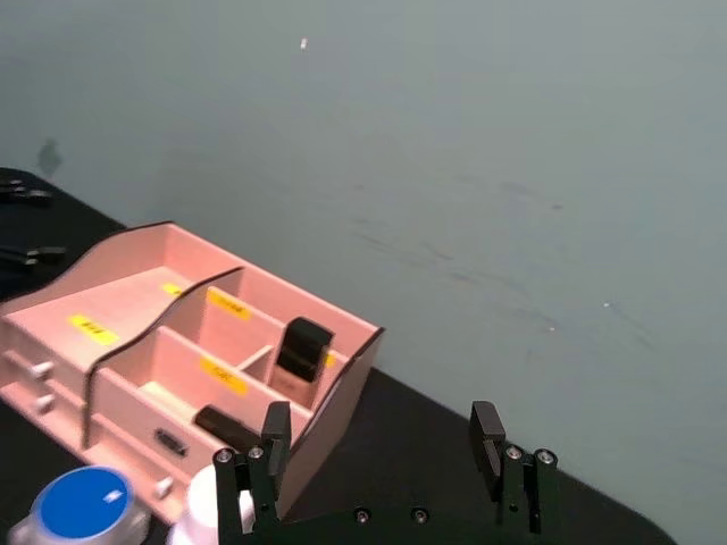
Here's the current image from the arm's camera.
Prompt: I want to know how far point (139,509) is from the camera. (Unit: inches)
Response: 12.4

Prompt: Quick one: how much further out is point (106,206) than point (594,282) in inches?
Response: 12.0

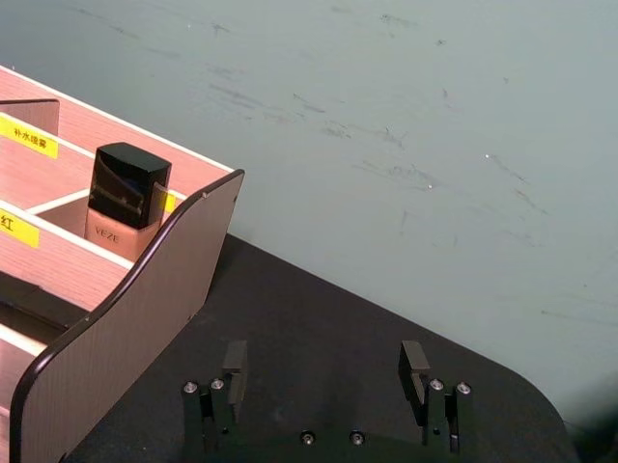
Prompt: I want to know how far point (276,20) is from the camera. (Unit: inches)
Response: 15.5

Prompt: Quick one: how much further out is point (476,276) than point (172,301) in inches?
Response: 6.8

